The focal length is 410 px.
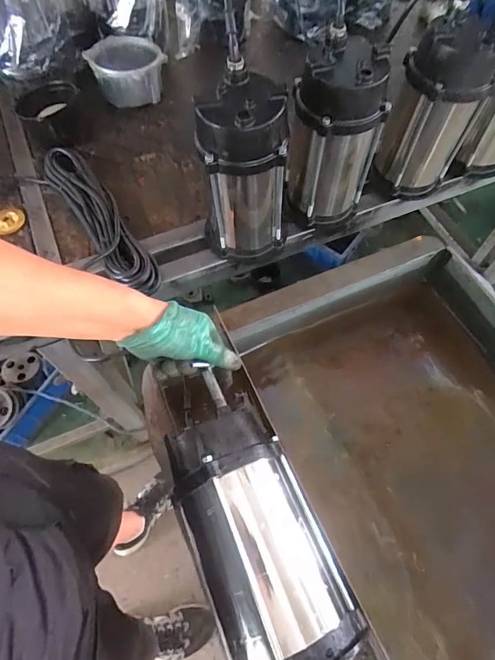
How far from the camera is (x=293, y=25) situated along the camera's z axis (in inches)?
41.79

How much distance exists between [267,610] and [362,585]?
0.235m

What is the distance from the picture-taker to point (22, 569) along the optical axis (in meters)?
0.326

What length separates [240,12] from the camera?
1035 mm

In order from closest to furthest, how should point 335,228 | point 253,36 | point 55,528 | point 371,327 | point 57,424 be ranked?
point 55,528
point 335,228
point 371,327
point 253,36
point 57,424

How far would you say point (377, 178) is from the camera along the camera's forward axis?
803 mm

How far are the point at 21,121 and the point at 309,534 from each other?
909mm

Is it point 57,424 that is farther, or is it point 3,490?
point 57,424

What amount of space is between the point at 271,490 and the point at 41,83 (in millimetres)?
930

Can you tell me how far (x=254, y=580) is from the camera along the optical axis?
0.382 m

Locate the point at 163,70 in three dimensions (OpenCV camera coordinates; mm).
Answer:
(-181, -558, 865)

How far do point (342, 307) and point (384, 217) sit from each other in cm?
21.2

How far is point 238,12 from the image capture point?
40.76 inches

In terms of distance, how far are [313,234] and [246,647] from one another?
0.603 metres

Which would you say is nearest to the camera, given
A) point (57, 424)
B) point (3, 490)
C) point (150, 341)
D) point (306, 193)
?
point (3, 490)

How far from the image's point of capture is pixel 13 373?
4.496 feet

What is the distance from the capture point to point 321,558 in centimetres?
42.1

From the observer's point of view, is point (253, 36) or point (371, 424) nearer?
point (371, 424)

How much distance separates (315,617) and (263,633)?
0.161ft

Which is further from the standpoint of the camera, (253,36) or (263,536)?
(253,36)

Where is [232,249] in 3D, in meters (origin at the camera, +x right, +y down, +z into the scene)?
(-0.025, -0.138, 0.686)

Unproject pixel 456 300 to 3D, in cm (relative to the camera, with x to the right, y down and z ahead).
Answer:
(40.8, -5.8, 78.6)

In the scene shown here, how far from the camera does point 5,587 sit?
288 mm
